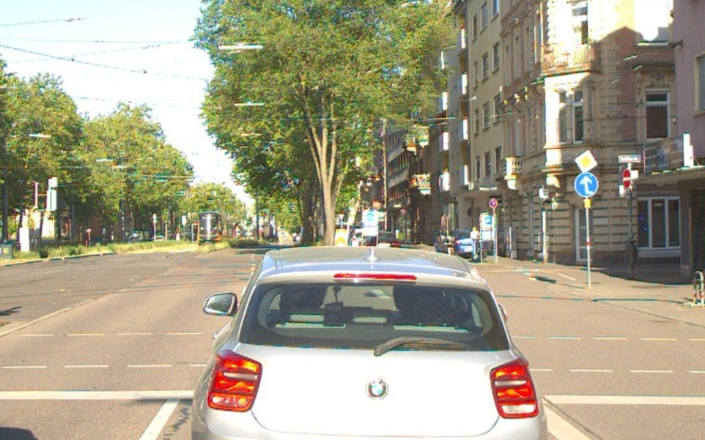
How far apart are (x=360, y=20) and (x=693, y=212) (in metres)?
31.3

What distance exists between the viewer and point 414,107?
214 feet

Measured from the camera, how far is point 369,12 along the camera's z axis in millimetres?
63798

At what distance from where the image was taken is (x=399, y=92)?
63.4 metres

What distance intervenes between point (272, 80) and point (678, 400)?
52624 mm

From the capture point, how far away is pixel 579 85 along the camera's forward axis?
4948 centimetres

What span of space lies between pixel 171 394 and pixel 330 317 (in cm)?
524

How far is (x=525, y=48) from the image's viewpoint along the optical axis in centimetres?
5771

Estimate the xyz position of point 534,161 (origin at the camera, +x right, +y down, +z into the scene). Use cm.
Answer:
(847, -261, 5523)

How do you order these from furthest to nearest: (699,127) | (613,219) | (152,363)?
(613,219) > (699,127) > (152,363)

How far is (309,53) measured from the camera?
202 ft

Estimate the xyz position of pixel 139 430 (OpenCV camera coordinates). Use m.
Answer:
(-1.60, 1.51, 8.85)

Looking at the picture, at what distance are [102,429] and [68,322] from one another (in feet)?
33.5

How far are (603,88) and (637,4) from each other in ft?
11.9

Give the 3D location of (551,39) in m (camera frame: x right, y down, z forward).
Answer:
(8.62, -7.48, 51.47)

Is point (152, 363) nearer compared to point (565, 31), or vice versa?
point (152, 363)

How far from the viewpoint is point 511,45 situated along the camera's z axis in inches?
2428

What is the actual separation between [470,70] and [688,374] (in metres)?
63.5

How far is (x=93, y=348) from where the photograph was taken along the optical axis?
15006 millimetres

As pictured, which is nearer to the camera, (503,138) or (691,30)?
(691,30)

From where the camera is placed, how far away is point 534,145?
5536 centimetres

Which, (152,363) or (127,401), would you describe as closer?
(127,401)

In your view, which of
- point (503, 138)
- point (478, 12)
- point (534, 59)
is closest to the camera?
point (534, 59)
